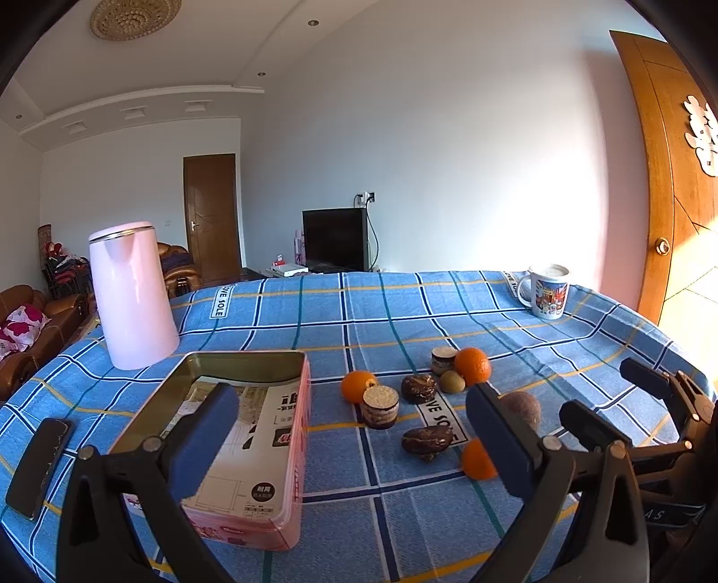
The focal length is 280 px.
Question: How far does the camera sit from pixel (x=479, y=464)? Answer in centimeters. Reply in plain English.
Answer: From the lens, pixel (x=479, y=464) is about 16.0 centimeters away.

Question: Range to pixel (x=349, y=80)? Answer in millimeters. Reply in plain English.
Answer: The camera sees pixel (x=349, y=80) at a depth of 1625 millimeters.

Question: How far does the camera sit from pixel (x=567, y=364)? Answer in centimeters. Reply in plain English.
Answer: The distance from the camera to pixel (x=567, y=364) is 29.2 centimeters.

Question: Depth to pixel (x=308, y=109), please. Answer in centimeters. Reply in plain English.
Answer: In camera coordinates, pixel (x=308, y=109) has a depth of 209.7 centimeters.

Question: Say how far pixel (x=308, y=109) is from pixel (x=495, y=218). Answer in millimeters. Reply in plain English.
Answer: The vector from pixel (x=308, y=109) to pixel (x=495, y=218) has a length of 2041 millimeters.

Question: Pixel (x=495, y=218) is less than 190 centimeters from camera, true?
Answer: yep

